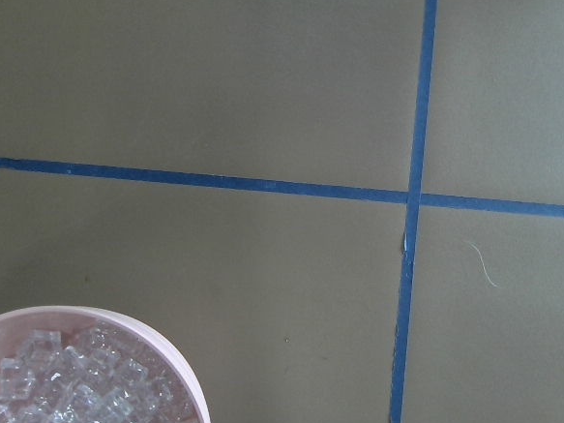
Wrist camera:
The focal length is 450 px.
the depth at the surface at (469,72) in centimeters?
37 cm
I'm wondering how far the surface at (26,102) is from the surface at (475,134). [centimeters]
38 cm
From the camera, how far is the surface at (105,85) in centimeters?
38 cm
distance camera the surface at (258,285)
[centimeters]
38 cm
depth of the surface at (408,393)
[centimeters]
37 cm
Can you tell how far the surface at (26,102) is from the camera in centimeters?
38 cm
